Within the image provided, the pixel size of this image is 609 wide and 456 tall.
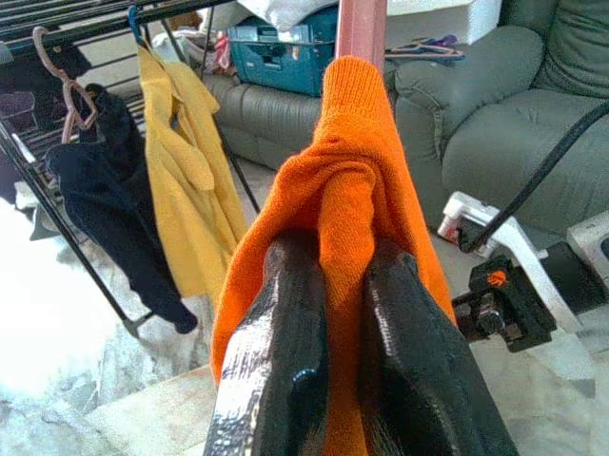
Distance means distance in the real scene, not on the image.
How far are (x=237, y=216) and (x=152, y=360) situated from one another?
0.550m

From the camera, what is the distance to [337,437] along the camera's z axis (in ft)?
0.245

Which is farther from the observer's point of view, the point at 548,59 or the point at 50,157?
the point at 548,59

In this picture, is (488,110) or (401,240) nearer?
(401,240)

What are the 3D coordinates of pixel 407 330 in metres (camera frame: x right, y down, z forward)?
(0.016, 0.017, 0.062)

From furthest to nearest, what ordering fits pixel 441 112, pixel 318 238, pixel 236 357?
pixel 441 112, pixel 318 238, pixel 236 357

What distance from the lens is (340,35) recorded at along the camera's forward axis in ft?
0.380

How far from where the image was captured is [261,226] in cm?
8.8

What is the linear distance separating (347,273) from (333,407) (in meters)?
0.026

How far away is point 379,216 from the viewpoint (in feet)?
0.284

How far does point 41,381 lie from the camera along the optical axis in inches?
42.43

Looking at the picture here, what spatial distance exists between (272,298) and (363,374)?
2.2 cm

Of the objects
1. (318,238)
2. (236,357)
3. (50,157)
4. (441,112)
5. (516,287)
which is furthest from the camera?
(441,112)

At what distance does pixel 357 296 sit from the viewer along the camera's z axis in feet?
0.245

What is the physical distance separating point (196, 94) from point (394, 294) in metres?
0.668

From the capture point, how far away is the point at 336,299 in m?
0.074

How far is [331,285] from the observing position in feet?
0.246

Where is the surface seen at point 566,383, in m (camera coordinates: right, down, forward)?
(0.608, 0.371, 0.892)

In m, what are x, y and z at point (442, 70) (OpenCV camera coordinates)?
(0.349, -0.404, 0.991)

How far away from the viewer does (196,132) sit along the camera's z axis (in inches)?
27.01

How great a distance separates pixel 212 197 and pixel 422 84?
64.9 centimetres

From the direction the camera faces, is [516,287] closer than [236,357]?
No
